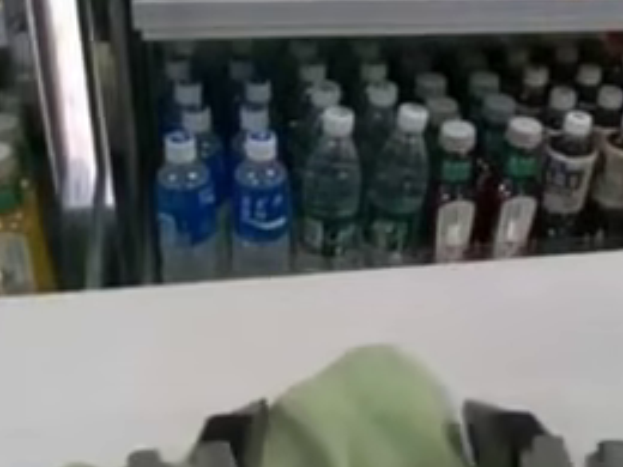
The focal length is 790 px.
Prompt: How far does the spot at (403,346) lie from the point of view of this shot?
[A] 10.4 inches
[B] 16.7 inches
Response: B

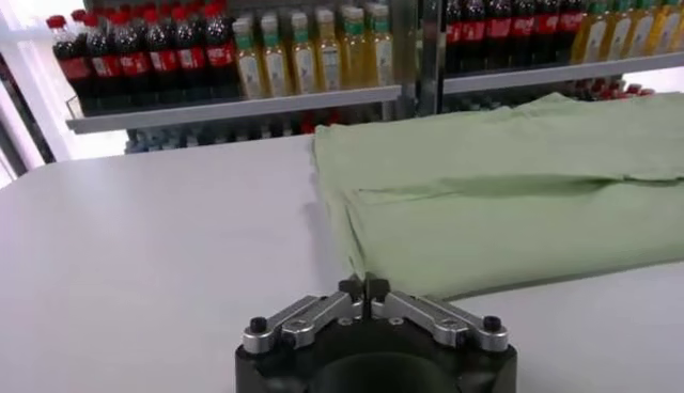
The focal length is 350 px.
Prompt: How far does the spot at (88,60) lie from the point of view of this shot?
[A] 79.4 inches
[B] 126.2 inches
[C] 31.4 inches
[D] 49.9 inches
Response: C

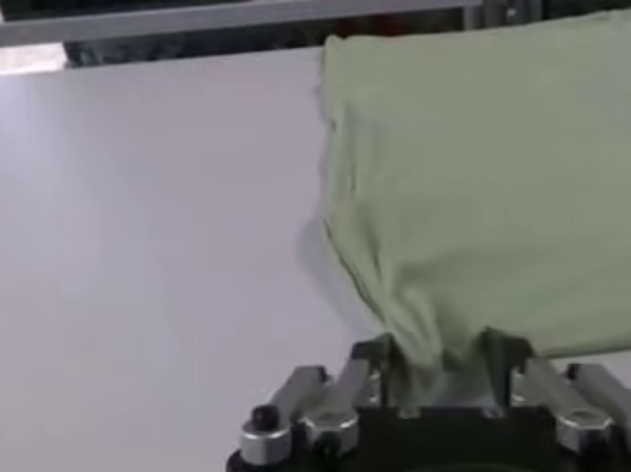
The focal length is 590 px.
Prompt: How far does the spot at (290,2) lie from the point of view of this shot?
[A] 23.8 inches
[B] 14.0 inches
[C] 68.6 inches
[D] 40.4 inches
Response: D

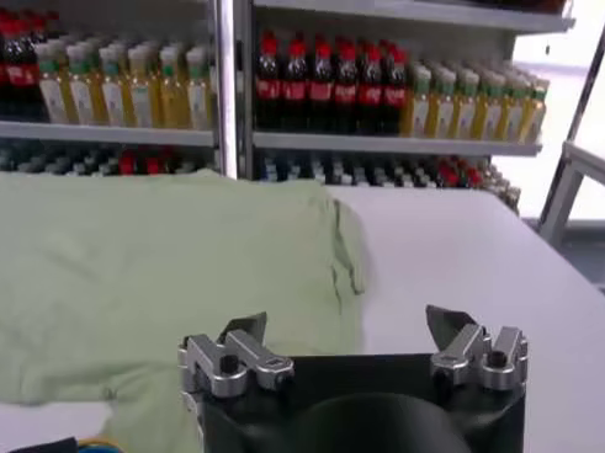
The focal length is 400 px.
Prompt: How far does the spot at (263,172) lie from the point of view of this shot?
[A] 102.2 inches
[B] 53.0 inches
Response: B

